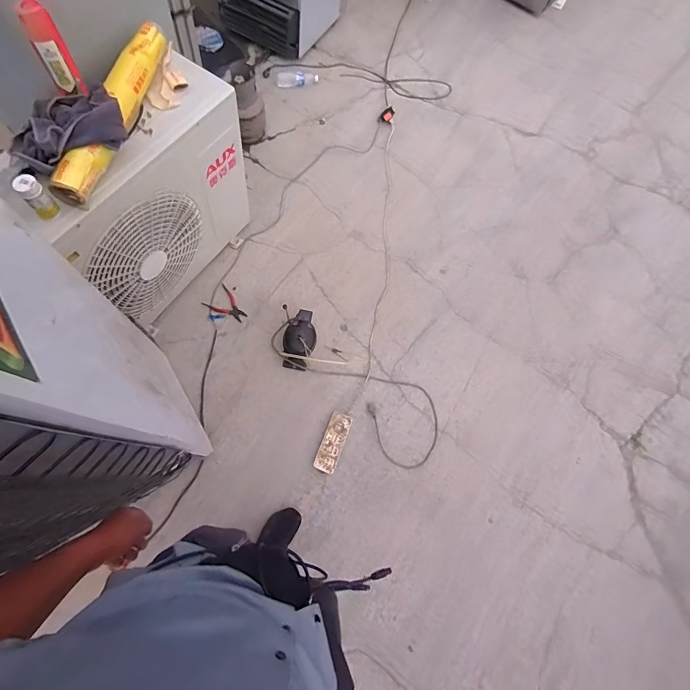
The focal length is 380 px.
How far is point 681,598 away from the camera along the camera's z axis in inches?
60.01

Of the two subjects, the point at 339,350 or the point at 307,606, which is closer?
the point at 307,606

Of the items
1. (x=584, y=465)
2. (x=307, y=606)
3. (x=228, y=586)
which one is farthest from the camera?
(x=584, y=465)

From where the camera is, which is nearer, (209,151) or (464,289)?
(209,151)

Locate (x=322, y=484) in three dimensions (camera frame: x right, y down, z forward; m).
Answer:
(-0.087, 0.521, 1.488)

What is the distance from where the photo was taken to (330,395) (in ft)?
5.139

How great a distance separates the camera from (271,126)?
6.440 feet

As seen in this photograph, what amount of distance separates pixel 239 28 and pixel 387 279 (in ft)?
5.813

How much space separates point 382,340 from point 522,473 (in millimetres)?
766

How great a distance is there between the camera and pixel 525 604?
4.823 feet

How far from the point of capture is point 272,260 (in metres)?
1.708

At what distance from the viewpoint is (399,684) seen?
1350 mm

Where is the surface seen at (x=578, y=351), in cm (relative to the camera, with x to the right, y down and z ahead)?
(105.9, 2.3, 182.4)

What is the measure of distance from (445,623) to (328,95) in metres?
2.502

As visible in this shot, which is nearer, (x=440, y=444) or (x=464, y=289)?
(x=440, y=444)

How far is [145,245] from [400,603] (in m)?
1.476

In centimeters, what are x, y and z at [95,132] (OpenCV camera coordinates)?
(-60.2, -51.4, 86.3)

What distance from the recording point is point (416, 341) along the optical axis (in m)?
1.725

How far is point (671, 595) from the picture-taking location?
5.009 ft

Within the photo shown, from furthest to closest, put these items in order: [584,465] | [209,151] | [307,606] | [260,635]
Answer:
[584,465] > [209,151] > [307,606] > [260,635]

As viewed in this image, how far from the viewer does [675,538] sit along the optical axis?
1573 mm

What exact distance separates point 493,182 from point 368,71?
39.51 inches

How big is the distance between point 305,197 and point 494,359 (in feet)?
3.788
